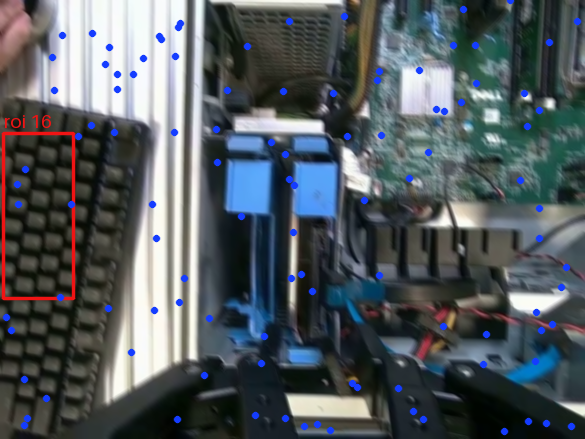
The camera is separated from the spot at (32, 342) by thirty-two centimetres.
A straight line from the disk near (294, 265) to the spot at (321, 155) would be six centimetres long.
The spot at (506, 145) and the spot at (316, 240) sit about twenty-three centimetres from each other.
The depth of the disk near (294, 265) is nineteen centimetres.
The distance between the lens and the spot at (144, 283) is thirty-five centimetres.
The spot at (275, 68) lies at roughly twenty-four centimetres from the camera.
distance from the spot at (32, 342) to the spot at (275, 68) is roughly thirty-one centimetres
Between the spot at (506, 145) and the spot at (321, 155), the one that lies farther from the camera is the spot at (506, 145).
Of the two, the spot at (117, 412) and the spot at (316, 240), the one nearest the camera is the spot at (117, 412).
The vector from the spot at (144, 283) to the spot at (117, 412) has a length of twenty-nine centimetres.
